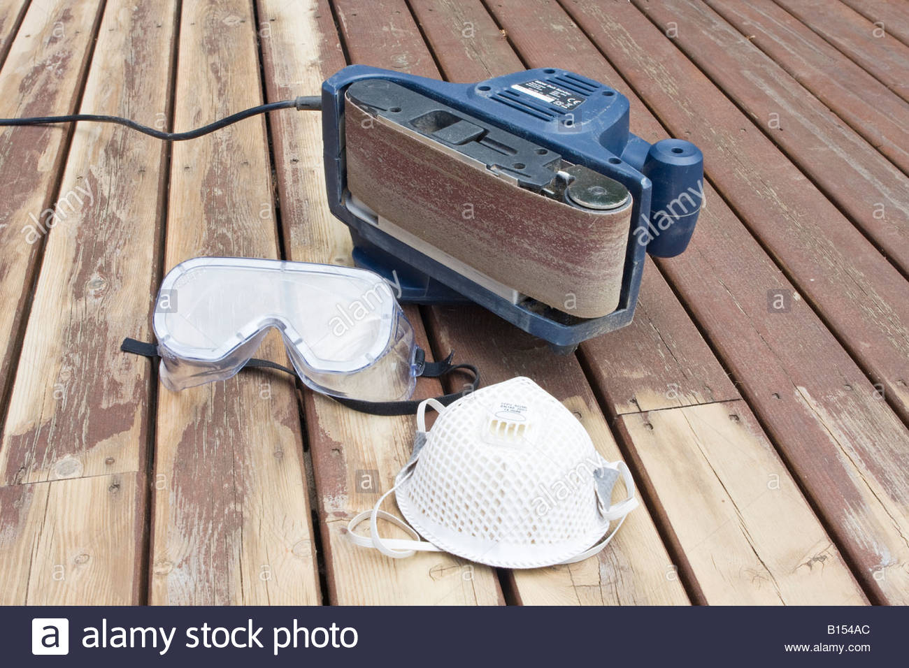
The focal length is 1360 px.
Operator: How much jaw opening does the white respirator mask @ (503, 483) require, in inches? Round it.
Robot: 4 inches
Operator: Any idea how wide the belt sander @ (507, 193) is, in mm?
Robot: 160 millimeters
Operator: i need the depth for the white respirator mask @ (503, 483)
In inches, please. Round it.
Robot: 32 inches
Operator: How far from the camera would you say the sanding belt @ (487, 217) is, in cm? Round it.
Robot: 89 centimeters
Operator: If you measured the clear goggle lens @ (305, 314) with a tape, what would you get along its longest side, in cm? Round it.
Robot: 18 centimeters
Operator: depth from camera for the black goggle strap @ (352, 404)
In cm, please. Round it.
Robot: 92 centimeters
